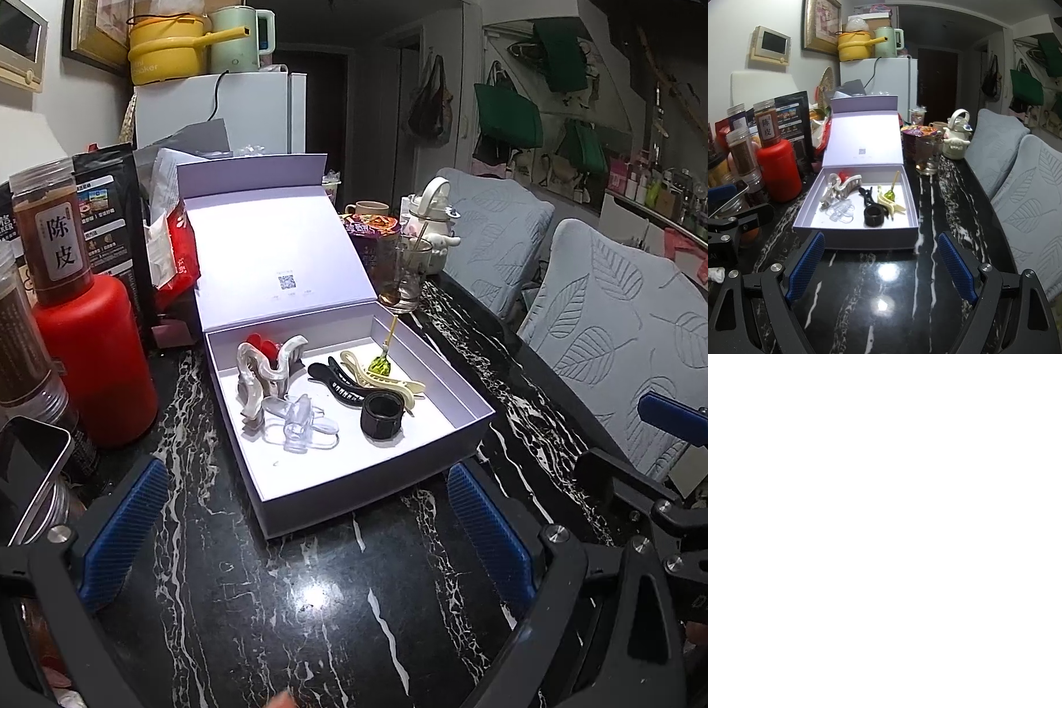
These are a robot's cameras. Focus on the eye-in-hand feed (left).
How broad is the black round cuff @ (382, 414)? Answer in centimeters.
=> 4.0 centimeters
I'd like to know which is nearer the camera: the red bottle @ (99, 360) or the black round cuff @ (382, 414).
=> the red bottle
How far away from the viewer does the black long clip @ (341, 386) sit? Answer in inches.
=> 14.6 inches
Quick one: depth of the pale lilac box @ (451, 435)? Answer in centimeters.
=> 26.9 centimeters
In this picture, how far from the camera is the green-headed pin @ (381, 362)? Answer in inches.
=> 15.4 inches
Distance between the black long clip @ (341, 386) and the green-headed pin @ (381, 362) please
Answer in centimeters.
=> 5.7 centimeters
